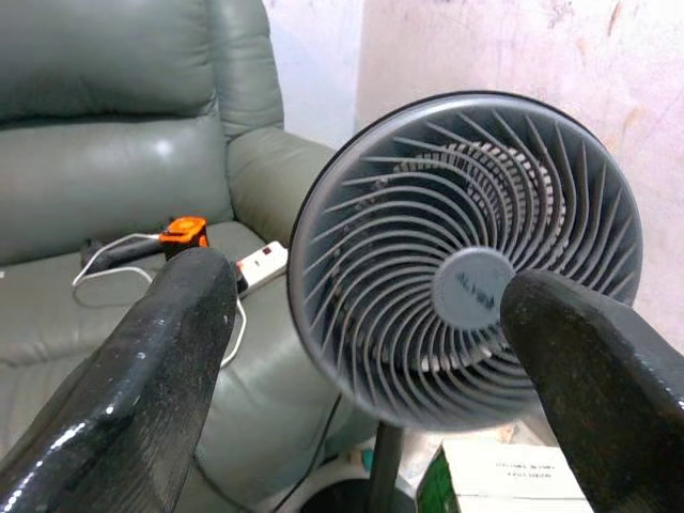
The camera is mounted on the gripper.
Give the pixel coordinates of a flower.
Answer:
The camera can't see the flower from here.
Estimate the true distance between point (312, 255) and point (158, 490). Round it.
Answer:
They're about 9 in apart.
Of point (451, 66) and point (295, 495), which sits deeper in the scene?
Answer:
Point (451, 66) is further away.
